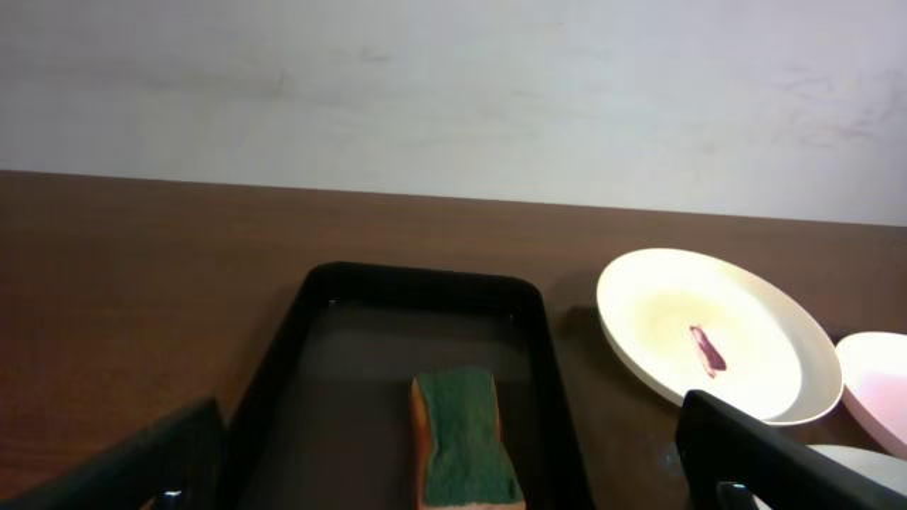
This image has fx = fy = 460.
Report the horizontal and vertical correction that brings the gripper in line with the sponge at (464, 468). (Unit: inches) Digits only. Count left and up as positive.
[-0.2, -5.3]

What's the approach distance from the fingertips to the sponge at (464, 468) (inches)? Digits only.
3.8

